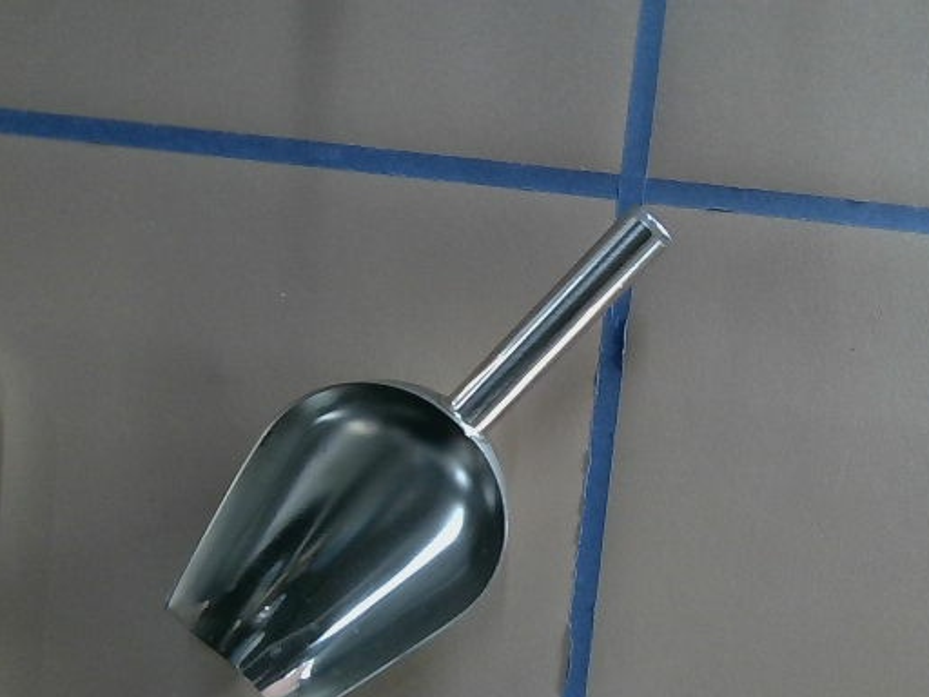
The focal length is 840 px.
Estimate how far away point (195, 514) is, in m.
0.342
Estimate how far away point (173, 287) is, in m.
0.336
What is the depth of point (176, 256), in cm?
33.5
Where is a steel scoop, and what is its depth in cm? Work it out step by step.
Location: (351, 545)
Edge pixels: (234, 666), (647, 210)
Size in the image = sqrt((647 - 234)**2 + (666 - 210)**2) = 615 px
Actual size ~ 23.5 cm
Distance = focal length * actual size / size in the image = 840 * 23.5 / 615 = 32.1 cm
